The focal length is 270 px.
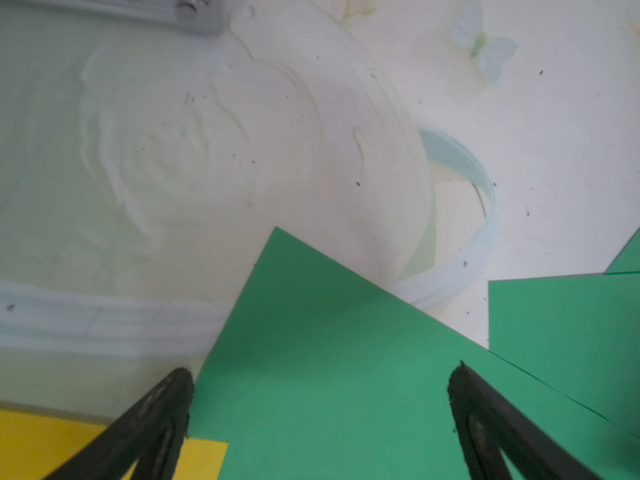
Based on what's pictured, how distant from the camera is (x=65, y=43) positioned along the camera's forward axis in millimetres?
88

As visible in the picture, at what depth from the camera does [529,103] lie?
14.7cm

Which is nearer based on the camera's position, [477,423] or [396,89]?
[477,423]

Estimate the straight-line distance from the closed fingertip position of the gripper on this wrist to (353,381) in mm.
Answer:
25

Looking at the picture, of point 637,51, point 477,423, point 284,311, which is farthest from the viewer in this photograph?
point 637,51

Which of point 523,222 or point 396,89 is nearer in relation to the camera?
point 396,89

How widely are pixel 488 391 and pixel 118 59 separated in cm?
15.8

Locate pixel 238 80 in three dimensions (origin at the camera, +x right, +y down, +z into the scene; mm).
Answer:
(-31, -58, 103)

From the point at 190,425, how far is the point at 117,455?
0.038 meters

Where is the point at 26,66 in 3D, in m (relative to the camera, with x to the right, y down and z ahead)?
(-0.093, -0.052, 0.085)

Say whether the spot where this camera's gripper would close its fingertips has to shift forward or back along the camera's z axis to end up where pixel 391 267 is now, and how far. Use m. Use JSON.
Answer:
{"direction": "forward", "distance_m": 0.026}

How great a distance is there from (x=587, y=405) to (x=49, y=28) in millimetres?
300

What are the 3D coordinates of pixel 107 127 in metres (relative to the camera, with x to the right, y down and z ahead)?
(-0.072, -0.036, 0.092)

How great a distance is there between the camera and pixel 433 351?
12.9 centimetres

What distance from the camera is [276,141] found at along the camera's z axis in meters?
0.107

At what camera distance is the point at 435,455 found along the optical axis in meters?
0.129

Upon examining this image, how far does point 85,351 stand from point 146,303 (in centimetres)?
2.2

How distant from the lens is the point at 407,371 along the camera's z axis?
12.5 centimetres

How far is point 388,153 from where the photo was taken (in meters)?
0.122

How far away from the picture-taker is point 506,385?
0.142 m

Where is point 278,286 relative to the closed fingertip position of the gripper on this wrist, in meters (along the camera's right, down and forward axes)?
(-0.019, -0.031, 0.011)

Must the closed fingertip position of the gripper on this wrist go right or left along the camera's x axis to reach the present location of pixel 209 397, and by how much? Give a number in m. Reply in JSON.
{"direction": "left", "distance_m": 0.042}

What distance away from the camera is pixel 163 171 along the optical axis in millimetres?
96

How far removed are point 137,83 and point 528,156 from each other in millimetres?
188

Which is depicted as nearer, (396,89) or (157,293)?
(157,293)

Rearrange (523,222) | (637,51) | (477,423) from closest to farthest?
(477,423)
(523,222)
(637,51)
